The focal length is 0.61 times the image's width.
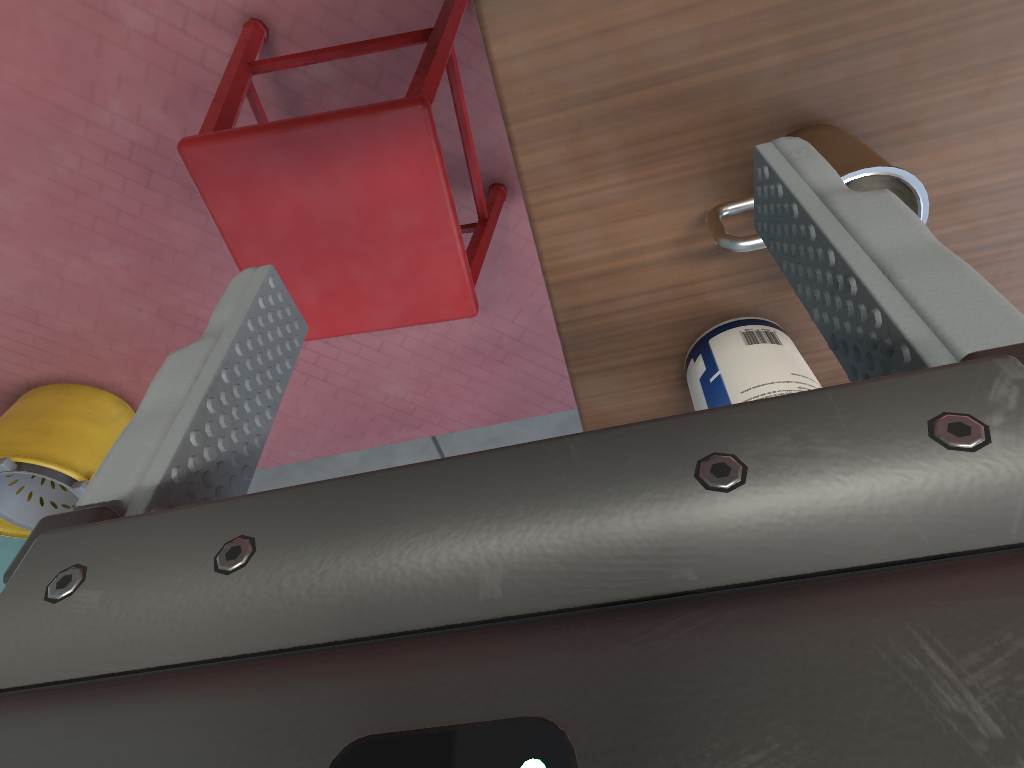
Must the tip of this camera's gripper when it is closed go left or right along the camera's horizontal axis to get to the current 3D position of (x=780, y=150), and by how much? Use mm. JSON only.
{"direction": "right", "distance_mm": 55}

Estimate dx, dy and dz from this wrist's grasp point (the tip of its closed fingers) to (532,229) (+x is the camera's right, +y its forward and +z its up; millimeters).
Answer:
(16, 332, 84)

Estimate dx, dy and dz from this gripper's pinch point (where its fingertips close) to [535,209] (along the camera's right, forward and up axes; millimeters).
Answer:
(18, 319, 96)

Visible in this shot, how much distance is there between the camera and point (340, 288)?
85.0 centimetres

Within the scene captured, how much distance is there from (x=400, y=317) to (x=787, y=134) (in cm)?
57.0

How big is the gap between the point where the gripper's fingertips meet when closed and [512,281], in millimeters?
1237

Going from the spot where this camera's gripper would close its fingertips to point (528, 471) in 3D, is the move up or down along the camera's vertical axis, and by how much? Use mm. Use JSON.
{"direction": "down", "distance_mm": 42}

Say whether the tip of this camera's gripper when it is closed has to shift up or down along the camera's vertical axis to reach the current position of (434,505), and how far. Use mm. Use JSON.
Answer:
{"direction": "down", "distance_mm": 45}

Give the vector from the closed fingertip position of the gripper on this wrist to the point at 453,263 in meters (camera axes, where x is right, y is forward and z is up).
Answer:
(-0.076, 0.679, 0.124)

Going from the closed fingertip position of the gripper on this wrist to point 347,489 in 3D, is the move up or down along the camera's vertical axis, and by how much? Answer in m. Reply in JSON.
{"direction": "down", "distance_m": 0.044}

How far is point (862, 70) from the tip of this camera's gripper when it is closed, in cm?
38.2

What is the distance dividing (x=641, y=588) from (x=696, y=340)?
1.704ft

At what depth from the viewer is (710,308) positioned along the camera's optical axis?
529 mm

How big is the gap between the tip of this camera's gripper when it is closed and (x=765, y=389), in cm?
36.6

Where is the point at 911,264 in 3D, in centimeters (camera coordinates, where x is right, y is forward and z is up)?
(5.8, 9.3, 1.7)

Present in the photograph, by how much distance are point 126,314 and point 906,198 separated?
1501mm

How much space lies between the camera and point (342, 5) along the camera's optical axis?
1.023 m

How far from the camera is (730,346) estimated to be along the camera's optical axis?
51.1 centimetres

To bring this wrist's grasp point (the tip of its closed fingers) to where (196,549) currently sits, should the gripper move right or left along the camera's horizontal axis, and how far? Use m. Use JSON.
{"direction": "left", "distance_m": 0.034}

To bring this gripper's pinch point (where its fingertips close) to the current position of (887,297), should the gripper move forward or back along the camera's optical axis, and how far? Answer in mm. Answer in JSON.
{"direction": "back", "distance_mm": 59}
